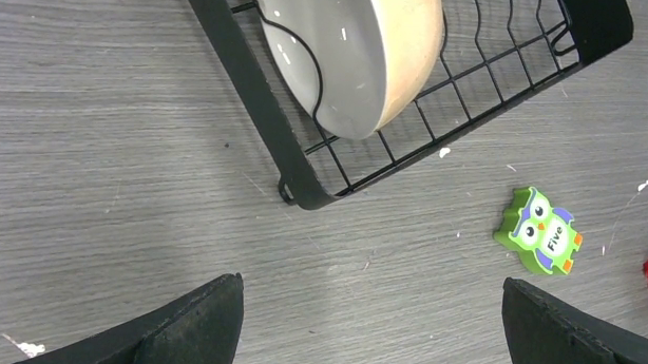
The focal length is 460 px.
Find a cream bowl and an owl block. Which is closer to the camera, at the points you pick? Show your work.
Cream bowl: at (367, 22), depth ≈ 19.1 cm
Owl block: at (535, 233), depth ≈ 35.3 cm
Depths: 19.1 < 35.3
Closer: cream bowl
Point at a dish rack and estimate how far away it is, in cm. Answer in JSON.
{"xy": [532, 30], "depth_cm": 36.8}
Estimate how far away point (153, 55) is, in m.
0.260
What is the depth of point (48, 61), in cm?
23.8
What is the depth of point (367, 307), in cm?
31.0
